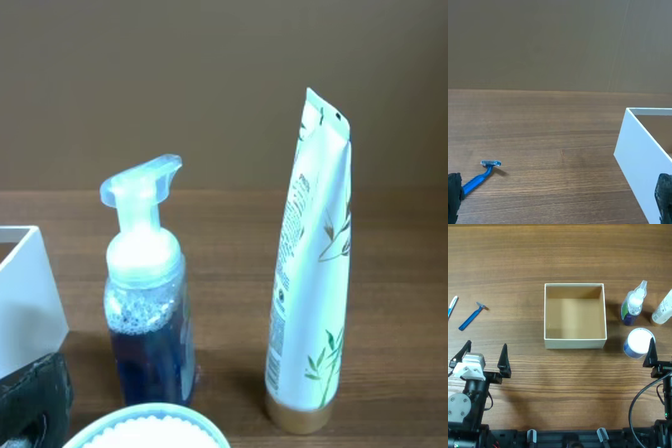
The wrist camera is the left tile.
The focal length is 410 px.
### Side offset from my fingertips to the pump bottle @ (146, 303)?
left: 74 millimeters

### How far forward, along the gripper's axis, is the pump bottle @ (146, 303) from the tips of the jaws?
approximately 117 millimeters

